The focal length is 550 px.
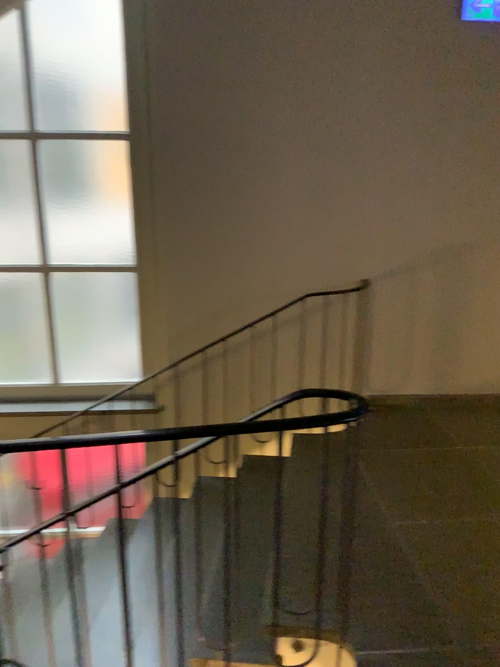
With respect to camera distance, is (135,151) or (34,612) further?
(135,151)

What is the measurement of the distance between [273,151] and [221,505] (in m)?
2.20

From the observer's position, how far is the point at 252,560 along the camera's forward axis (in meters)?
2.53

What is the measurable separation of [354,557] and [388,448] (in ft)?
3.57

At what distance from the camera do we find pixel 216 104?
3.43 meters

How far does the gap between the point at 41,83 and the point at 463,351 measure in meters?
3.37

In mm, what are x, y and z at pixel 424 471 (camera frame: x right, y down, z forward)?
(960, 795, 3021)

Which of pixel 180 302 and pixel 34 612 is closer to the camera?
pixel 34 612

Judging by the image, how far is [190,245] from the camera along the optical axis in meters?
3.64

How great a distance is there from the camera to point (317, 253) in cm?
370

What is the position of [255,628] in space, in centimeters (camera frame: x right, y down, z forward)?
(2, 117, 215)

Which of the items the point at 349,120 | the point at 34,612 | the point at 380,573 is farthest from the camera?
the point at 349,120

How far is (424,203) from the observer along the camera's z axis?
12.0 feet

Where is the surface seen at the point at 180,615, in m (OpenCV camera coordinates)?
(-0.27, 1.14, 2.18)

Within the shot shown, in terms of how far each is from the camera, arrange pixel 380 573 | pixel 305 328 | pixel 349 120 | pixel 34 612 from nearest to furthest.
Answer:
pixel 380 573 → pixel 34 612 → pixel 349 120 → pixel 305 328

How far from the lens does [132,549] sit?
3.12 m

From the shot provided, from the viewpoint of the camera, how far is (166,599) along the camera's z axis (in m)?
2.47

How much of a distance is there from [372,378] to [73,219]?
236cm

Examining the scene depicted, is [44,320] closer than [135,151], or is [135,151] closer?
[135,151]

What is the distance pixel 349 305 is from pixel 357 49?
161 centimetres

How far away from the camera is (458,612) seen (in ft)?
6.66

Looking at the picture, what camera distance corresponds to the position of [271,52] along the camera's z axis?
3.37 metres

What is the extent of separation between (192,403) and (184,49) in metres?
2.28
